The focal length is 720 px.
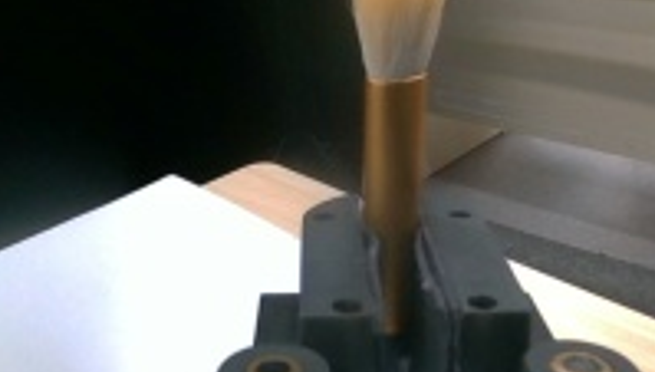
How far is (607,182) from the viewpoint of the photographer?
1.933 meters

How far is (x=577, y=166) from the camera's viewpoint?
2.042 m

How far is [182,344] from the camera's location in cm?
45.1

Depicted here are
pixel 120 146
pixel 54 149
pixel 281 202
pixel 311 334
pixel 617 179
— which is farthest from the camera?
pixel 617 179

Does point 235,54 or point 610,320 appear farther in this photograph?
point 235,54

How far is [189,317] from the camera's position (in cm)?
47.4

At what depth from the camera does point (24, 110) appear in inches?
48.88

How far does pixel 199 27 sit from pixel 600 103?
34.25 inches

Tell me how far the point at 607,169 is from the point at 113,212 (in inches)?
66.39

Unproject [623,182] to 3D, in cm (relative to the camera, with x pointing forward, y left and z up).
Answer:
(192.0, -79.4, 0.8)

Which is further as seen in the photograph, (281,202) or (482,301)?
(281,202)

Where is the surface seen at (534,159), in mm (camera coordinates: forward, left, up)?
(2110, -610, 77)

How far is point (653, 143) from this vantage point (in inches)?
58.78

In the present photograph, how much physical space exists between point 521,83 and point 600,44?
0.222 metres

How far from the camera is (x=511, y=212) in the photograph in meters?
1.887

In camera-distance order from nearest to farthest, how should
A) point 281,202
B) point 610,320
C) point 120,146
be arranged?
point 610,320 < point 281,202 < point 120,146

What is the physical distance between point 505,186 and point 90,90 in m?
1.172

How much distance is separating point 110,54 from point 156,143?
202mm

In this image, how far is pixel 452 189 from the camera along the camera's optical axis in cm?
204.8

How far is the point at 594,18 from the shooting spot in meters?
1.484

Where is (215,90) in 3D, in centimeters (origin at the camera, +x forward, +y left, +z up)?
(156.5, 24.3, 20.7)

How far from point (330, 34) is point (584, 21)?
1.734 feet

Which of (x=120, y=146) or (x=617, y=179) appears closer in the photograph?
(x=120, y=146)
